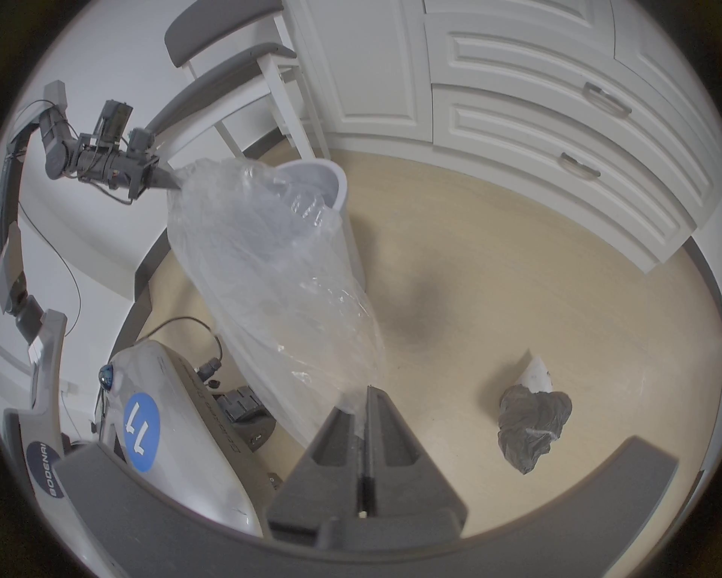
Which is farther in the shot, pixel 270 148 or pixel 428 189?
pixel 270 148

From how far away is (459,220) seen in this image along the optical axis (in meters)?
0.44

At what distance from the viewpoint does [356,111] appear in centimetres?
51.9

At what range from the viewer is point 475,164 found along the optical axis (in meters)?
0.46

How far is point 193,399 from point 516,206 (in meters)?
0.76

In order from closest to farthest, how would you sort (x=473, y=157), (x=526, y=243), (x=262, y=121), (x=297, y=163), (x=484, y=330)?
(x=297, y=163) → (x=484, y=330) → (x=526, y=243) → (x=473, y=157) → (x=262, y=121)

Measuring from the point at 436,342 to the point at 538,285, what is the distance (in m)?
0.26

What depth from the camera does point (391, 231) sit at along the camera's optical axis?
0.47 meters

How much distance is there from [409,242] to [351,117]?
52.9 cm

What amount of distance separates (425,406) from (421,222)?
404 mm

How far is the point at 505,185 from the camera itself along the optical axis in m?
0.45

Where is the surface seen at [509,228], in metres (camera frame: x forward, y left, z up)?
(0.399, -0.367, 0.152)

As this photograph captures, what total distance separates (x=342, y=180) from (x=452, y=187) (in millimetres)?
441

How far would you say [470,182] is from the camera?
1.615 feet

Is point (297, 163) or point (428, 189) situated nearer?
point (297, 163)

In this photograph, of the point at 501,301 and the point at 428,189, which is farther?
the point at 428,189

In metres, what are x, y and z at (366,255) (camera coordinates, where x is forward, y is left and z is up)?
(0.451, -0.013, 0.079)

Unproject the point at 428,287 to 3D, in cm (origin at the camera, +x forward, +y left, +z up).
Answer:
(38.2, -13.7, 0.5)

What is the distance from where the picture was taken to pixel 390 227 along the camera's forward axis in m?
0.47

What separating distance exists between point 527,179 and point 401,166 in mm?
393

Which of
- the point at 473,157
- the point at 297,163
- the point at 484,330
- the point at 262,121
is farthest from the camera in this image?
the point at 262,121

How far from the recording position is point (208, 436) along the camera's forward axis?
137mm

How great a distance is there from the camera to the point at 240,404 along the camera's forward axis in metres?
0.24
